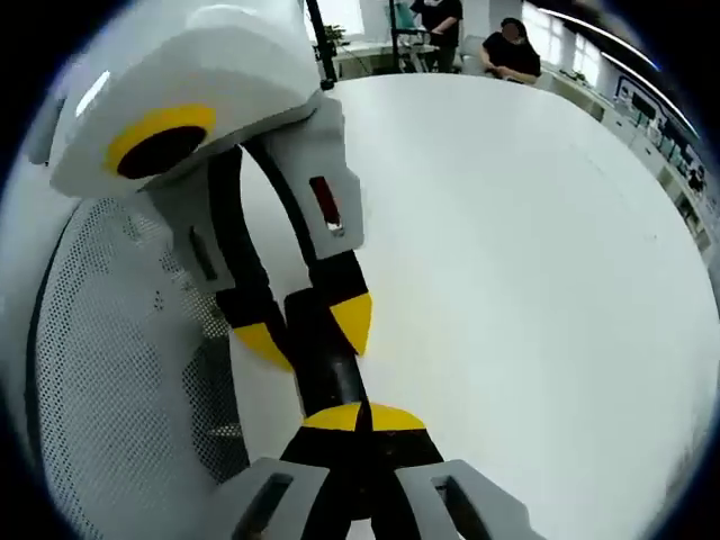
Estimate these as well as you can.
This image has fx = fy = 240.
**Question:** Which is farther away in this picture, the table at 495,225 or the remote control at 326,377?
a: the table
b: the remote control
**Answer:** a

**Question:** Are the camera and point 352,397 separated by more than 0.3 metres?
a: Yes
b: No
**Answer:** b

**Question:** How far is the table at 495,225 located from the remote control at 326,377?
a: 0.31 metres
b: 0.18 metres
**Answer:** b

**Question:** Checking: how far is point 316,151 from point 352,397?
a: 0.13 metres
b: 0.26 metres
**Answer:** a

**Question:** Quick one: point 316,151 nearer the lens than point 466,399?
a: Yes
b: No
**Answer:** a

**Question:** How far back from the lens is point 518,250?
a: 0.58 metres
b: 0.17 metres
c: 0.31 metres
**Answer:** b

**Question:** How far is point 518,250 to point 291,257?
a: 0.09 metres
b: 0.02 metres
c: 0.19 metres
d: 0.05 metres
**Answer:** c

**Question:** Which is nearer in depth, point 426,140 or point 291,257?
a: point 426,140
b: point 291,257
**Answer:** b

